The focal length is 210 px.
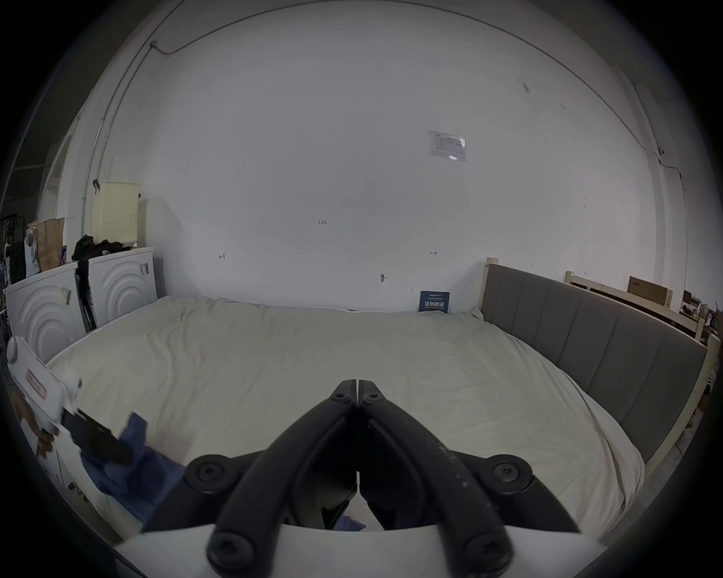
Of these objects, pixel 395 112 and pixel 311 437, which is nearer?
pixel 311 437

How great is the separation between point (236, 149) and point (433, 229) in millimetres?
1283

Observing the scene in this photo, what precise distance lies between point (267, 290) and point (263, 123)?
1.03m

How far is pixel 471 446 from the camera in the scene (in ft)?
1.05

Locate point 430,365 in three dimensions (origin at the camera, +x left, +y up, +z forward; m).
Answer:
(-0.216, -0.238, 0.624)

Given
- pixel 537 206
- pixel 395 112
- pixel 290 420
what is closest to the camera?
pixel 290 420

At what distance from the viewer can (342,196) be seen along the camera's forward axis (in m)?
1.06

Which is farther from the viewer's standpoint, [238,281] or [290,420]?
[238,281]

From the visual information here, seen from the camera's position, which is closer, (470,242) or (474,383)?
(474,383)

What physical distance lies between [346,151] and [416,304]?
36.92 inches

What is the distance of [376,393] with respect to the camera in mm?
93

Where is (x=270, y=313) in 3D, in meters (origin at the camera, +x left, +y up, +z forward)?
(0.456, -0.118, 0.997)

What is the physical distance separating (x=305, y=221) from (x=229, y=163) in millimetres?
663

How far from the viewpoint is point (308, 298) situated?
1.18m

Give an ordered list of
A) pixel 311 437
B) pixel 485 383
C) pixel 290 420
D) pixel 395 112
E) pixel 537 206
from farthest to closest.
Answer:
pixel 537 206 → pixel 395 112 → pixel 485 383 → pixel 290 420 → pixel 311 437

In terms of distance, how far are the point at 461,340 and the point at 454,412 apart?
408 mm

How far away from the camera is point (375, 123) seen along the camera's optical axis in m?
0.96

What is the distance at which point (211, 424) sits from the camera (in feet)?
1.05

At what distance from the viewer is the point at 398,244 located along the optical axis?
43.89 inches

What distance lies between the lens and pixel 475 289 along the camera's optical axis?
1.16 meters

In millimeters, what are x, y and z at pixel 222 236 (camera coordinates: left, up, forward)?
(855, 323, 1106)

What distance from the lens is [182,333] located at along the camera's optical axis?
649mm

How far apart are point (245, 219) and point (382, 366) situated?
1.08 metres
